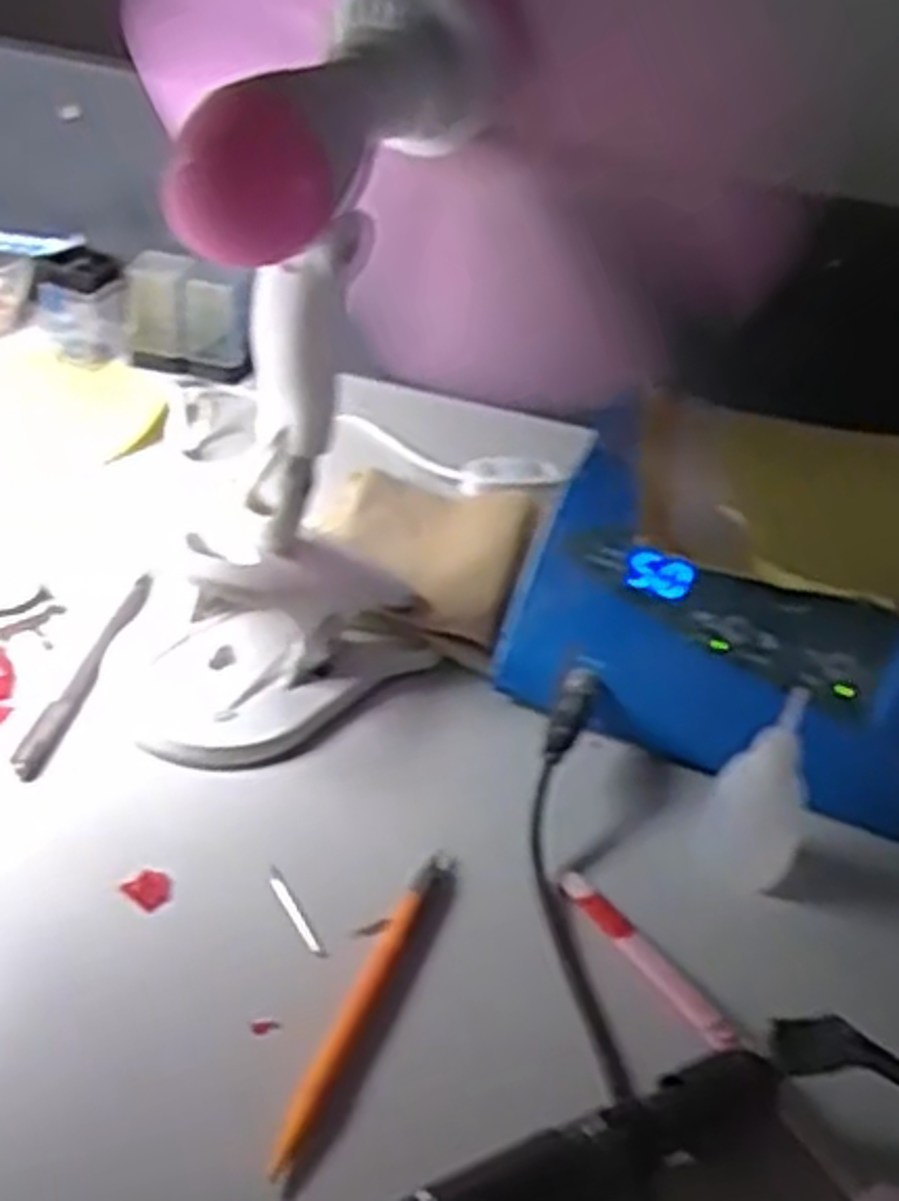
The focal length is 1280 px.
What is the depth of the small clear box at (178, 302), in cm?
73.6
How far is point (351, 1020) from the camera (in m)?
0.424
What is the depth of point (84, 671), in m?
0.536
